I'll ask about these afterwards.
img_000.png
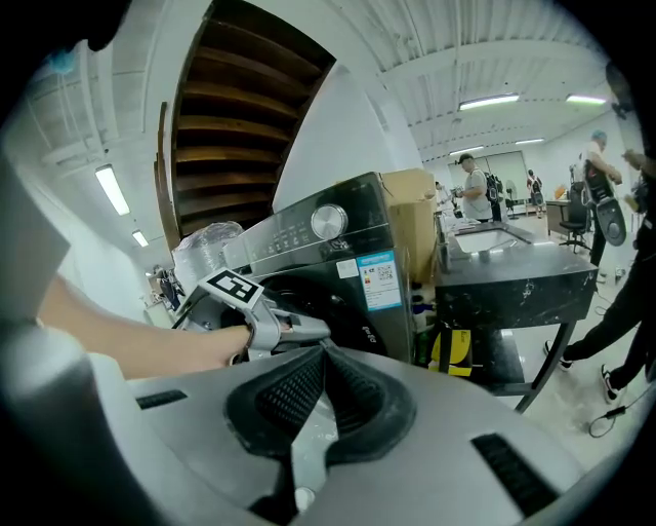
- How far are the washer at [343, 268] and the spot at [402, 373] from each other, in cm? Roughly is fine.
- ~24 centimetres
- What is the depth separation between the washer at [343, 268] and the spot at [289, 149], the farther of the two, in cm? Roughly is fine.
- ~122 centimetres
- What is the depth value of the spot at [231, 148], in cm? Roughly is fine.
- ~113 centimetres
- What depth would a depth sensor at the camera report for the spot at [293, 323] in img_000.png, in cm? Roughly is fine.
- ~19 centimetres
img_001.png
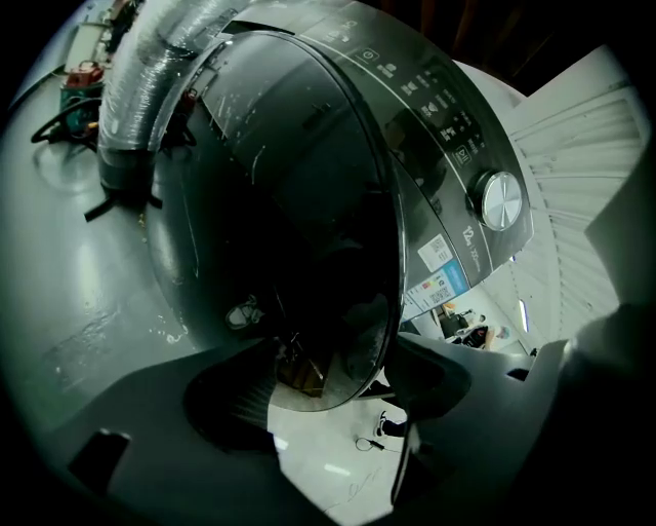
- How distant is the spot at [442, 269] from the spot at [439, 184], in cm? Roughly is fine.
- ~10 centimetres
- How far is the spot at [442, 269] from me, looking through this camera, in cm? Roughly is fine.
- ~16 centimetres
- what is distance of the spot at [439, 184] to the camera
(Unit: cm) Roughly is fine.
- ~12 centimetres
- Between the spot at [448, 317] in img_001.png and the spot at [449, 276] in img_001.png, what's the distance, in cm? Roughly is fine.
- ~398 centimetres
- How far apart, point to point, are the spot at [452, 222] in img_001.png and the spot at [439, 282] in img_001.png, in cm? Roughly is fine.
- ~8 centimetres
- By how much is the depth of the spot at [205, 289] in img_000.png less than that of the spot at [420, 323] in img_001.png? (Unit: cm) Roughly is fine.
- 30 centimetres
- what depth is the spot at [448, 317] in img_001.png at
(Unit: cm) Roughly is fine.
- ~293 centimetres
